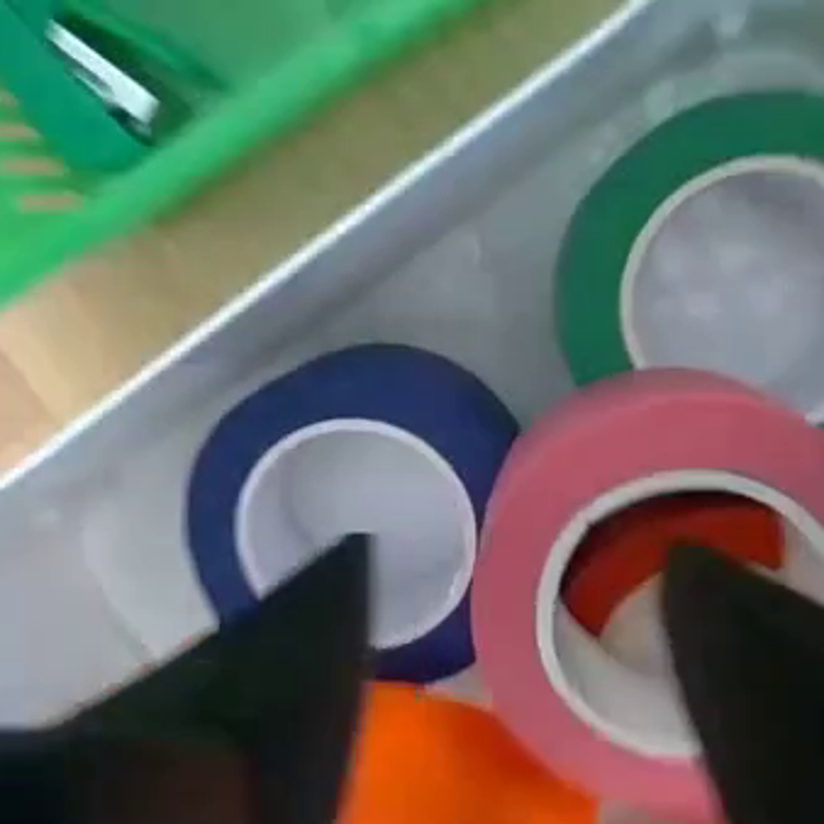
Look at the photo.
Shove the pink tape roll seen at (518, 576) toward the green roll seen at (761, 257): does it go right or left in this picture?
Right.

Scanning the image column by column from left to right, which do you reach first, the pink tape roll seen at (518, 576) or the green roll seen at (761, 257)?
The pink tape roll.

